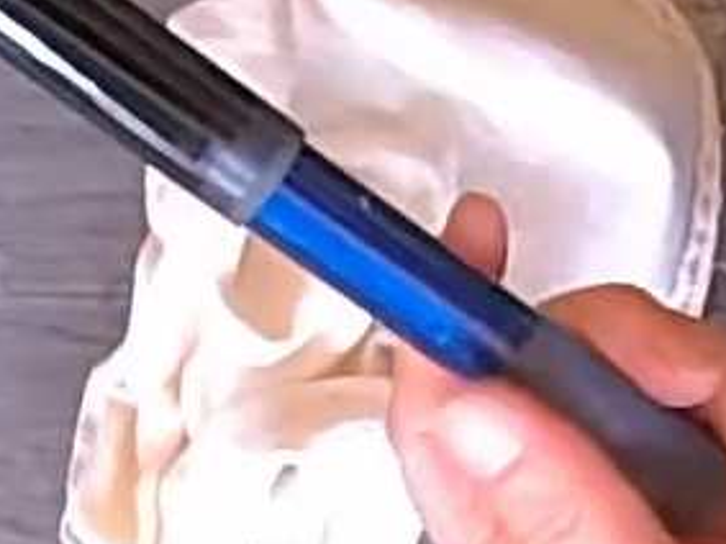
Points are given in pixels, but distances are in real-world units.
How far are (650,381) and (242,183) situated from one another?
0.078 meters

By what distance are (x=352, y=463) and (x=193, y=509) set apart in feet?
0.141

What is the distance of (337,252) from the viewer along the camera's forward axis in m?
0.296

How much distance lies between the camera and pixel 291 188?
0.966ft

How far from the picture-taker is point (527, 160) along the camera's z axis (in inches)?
18.71

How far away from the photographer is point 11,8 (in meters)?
0.281

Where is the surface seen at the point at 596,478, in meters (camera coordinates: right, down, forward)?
(0.037, 0.033, 0.285)

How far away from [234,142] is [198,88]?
0.010m

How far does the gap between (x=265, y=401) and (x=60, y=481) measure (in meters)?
0.072

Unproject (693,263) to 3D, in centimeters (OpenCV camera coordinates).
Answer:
(8.6, -0.2, 47.2)

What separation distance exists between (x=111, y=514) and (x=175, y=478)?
0.020 meters

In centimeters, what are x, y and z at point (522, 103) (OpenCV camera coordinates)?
(4.1, -4.3, 46.5)

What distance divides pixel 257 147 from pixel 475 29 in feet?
0.568

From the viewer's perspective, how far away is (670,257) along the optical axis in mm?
468

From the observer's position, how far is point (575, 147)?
470 millimetres

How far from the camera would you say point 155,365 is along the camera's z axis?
0.441 m

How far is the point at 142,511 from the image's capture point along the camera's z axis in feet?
1.398

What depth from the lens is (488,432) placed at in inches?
11.35
